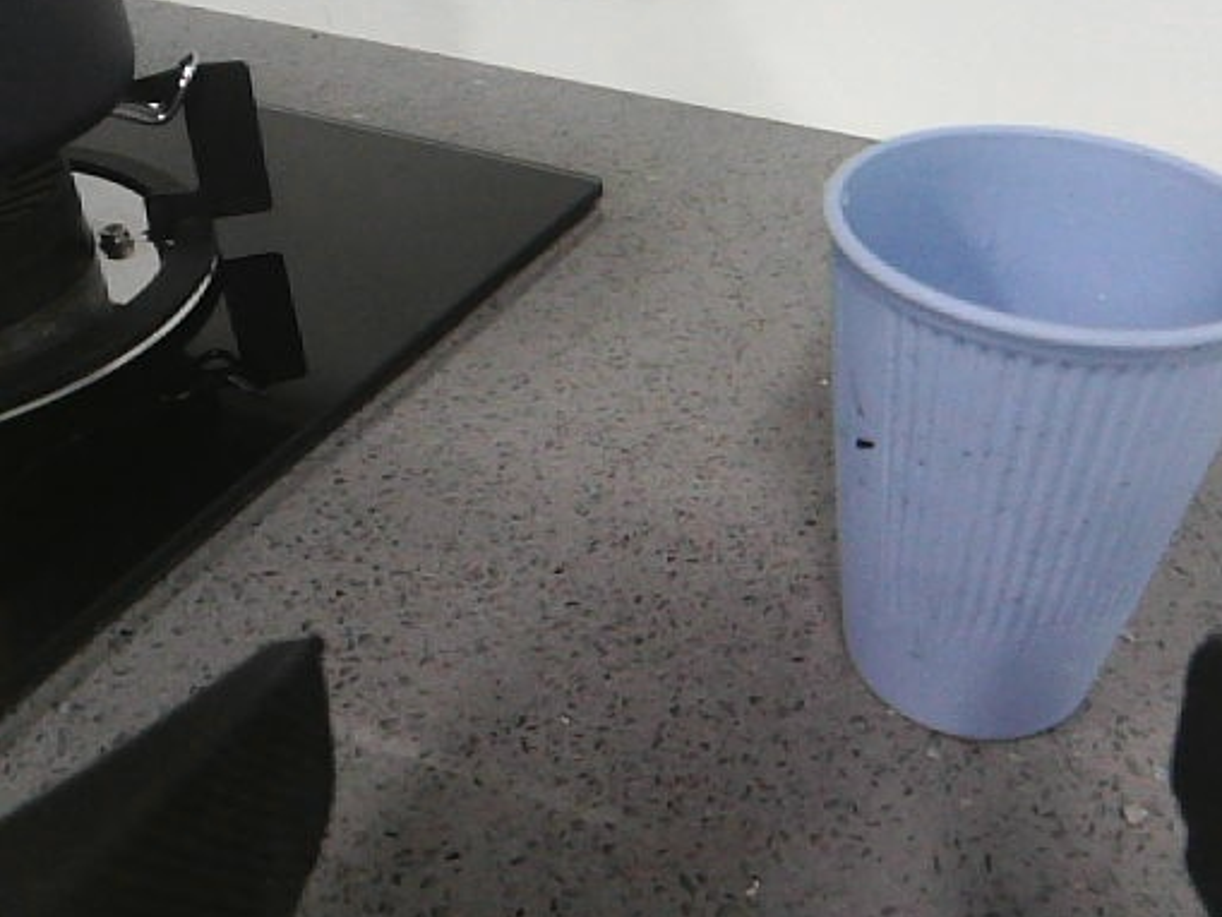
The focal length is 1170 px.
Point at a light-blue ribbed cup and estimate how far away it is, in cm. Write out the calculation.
Location: (1062, 301)
Edges: (1063, 133), (1084, 697)
Apparent span = √((1084 - 1063)² + (697 - 133)²) = 564 px
True span ≈ 11.4 cm
Depth = focal length · true span / apparent span = 1170 · 11.4 / 564 = 23.6 cm
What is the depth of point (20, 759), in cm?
22.9
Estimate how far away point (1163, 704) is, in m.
0.256
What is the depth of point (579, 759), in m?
0.237
